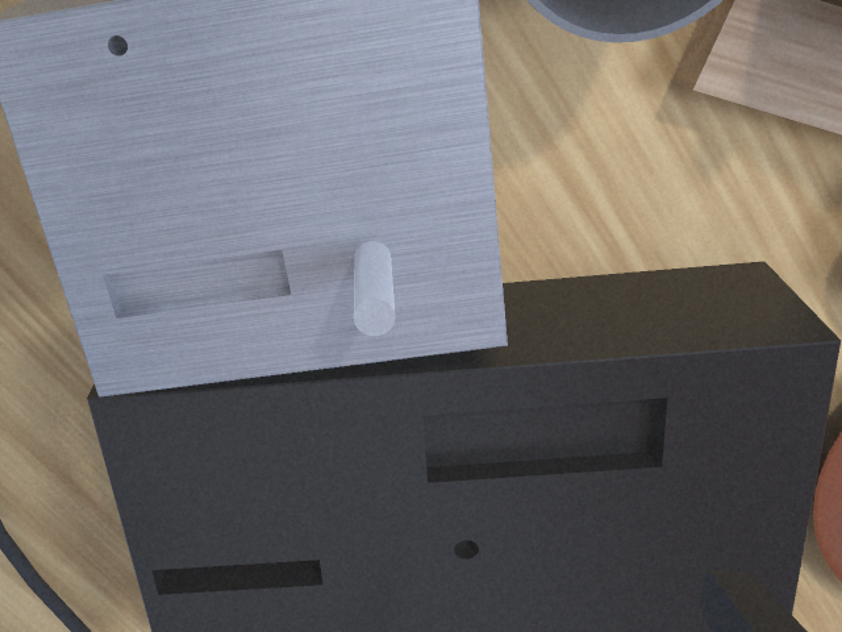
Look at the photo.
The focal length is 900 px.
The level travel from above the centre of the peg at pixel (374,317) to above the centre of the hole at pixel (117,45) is 8 centimetres.
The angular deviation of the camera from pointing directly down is 28 deg.
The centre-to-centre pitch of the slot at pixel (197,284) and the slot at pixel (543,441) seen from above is 11 centimetres.
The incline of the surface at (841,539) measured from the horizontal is 24 deg.
